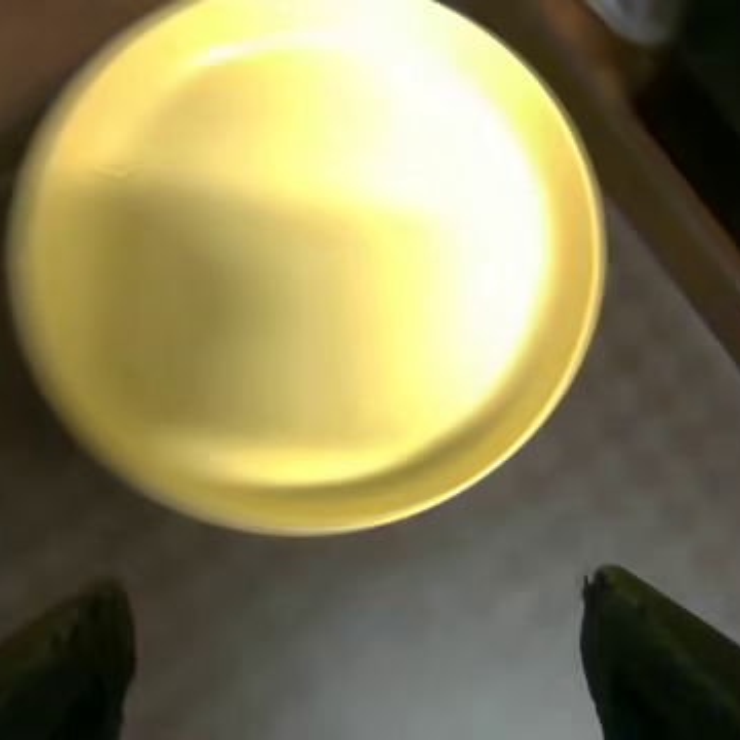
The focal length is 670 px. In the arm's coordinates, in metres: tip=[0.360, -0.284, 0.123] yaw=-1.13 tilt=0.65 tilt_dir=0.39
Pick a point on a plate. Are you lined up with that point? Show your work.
Plate: at (303, 255)
Spot straight below the gripper: (328, 549)
Error right in the image ≈ -0.009 m
Error up in the image ≈ 0.097 m
Image right, in the arm's axes = (cos(yaw), sin(yaw)) = (cos(-1.13), sin(-1.13)) = (0.427, -0.904)
Image up, in the arm's axes = (-sin(yaw), cos(yaw)) = (0.904, 0.427)
Move = error right * image right + error up * image up = -0.009 * (0.427, -0.904) + 0.097 * (0.904, 0.427) = (0.084, 0.050) m
Goal = tip + move = (0.360, -0.284) + (0.084, 0.050) = (0.444, -0.234) m
Distance to move = sqrt(0.084^2 + 0.050^2) = 0.098 m
Lined up (within 0.02 m)? 0.098 >= 0.02, so no
